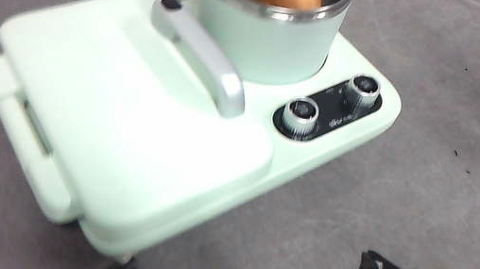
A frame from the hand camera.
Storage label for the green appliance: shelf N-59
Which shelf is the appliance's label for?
The appliance's label is for shelf N-59.
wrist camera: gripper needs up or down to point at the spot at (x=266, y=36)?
up
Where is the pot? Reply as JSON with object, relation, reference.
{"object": "pot", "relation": "on", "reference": "mint green appliance"}
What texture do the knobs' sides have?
The knobs' sides have a ridged texture.
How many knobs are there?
Two knobs
